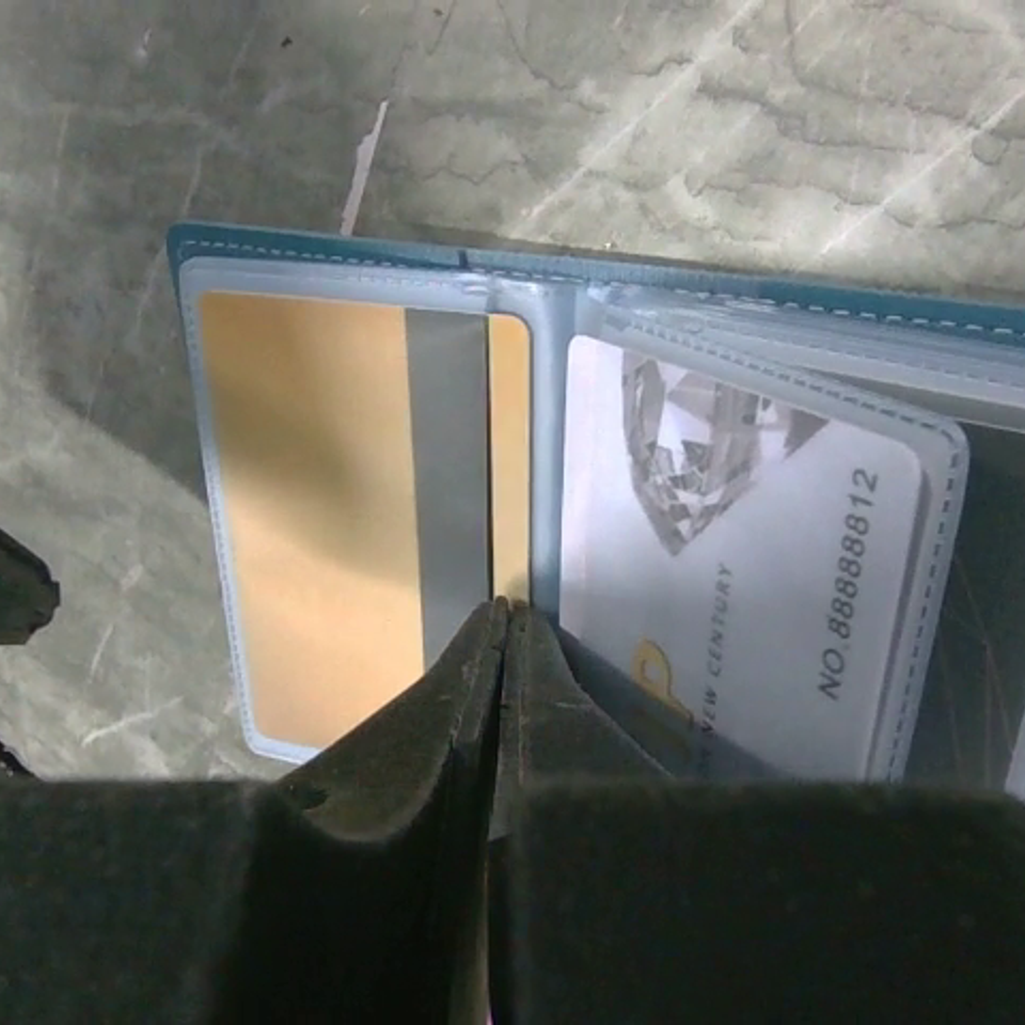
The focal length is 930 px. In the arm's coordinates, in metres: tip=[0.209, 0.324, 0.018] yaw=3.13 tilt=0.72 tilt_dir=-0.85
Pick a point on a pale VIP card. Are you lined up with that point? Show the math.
Pale VIP card: at (737, 517)
Going straight down, the gripper lands at: (531, 607)
Offset right in the picture: about 0.042 m
Offset up in the picture: about 0.031 m
Picture right, in the arm's axes = (cos(yaw), sin(yaw)) = (cos(3.13), sin(3.13)) = (-1.000, 0.012)
Picture up, in the arm's axes = (-sin(yaw), cos(yaw)) = (-0.012, -1.000)
Move = offset right * picture right + offset up * picture up = 0.042 * (-1.000, 0.012) + 0.031 * (-0.012, -1.000) = (-0.042, -0.030) m
New position = tip + move = (0.209, 0.324) + (-0.042, -0.030) = (0.167, 0.294) m
Distance to move = sqrt((-0.042)^2 + (-0.030)^2) = 0.052 m
Lined up (within 0.02 m)? 0.052 >= 0.02, so no
